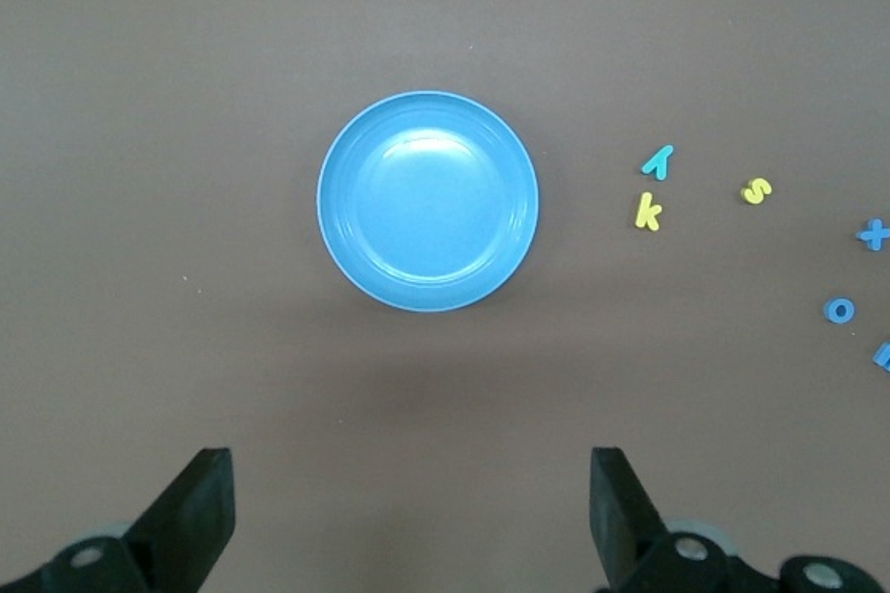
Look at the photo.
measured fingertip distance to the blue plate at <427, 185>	40.7 centimeters
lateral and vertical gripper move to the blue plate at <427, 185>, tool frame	left: 1.3 centimeters, up: 7.0 centimeters
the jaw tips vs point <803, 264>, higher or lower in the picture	lower
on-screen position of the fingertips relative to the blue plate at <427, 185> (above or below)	below
